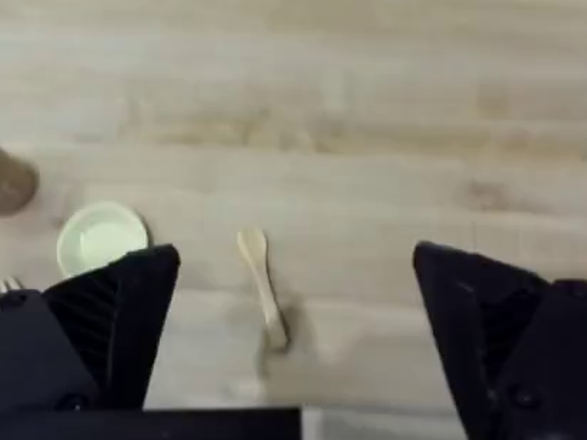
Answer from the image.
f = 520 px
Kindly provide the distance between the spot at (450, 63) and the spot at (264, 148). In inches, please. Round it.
About 8 inches.

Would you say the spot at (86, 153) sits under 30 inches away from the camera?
Yes.

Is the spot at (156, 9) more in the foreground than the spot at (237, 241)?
No.

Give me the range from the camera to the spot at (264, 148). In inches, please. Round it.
About 19 inches.

